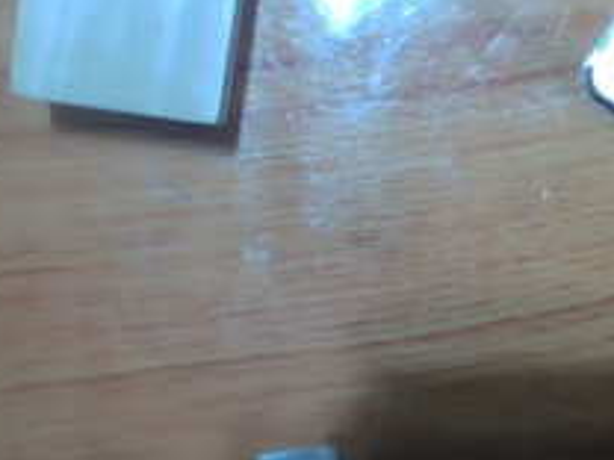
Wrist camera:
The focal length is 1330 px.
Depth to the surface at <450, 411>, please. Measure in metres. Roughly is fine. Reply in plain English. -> Its depth is about 0.43 meters.
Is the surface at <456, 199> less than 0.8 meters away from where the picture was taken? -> Yes
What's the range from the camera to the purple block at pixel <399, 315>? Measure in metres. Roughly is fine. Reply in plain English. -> I can't tell, because I don't see any purple block.
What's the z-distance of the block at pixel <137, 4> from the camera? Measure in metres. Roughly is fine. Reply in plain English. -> Approximately 0.37 meters.
